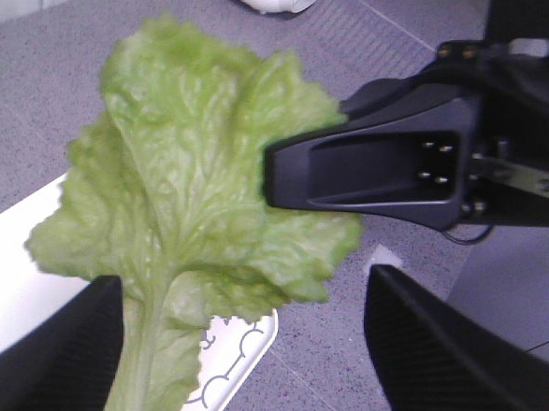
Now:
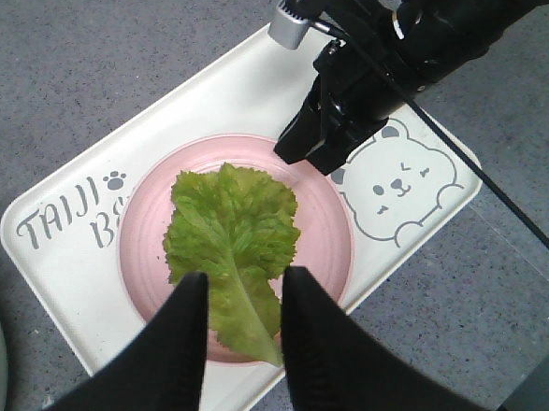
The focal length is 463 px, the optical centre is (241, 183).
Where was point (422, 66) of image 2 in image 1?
moved
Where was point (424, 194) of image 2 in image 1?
[228, 344]
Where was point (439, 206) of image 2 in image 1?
[242, 355]
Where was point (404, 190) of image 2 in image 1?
[209, 341]
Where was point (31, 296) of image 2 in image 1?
out of view
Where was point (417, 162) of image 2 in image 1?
hidden
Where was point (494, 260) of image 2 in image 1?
[295, 405]
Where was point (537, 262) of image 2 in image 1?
[332, 402]
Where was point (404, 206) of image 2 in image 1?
[210, 360]
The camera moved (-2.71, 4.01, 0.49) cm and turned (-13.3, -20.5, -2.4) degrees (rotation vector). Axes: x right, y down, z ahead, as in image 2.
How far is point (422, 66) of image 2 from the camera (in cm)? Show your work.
In image 1: it moved, so can't triangulate
Estimated depth ≈ 29.3 cm
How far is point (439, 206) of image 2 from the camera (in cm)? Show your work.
In image 1: (242, 355)
Lens distortion: small
With the camera's turn undone = (242, 355) rotated by (13.3, 20.5, 2.4) degrees = (405, 250)
Shift in y = 250 − 206 = 44 px
Pixels from centre = 250 − 183 = 67 px
Depth = (focal length × move down − pixels from centre × move ahead) / shift = (463 × 4.01 − 67 × 0.49) / 44 = (1856.63 − 32.83) / 44 = 1823.8 / 44 = 41.4 cm
